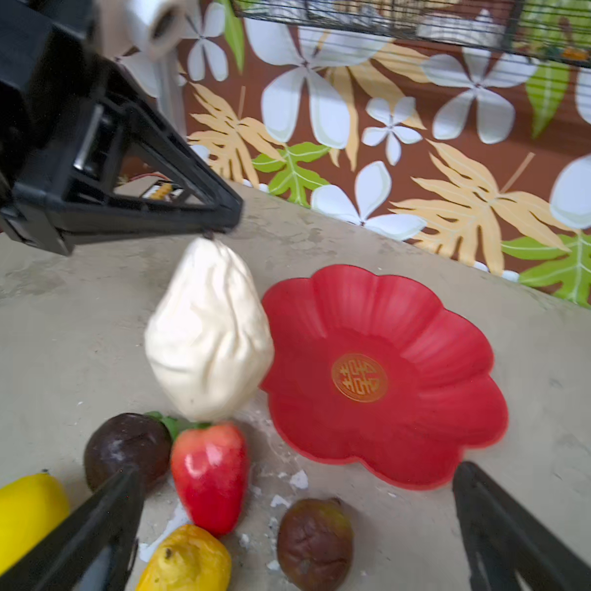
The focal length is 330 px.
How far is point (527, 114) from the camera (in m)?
0.45
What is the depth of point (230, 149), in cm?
73.5
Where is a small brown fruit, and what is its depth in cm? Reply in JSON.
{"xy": [313, 538], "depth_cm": 21.7}
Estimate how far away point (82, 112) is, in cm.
12.9
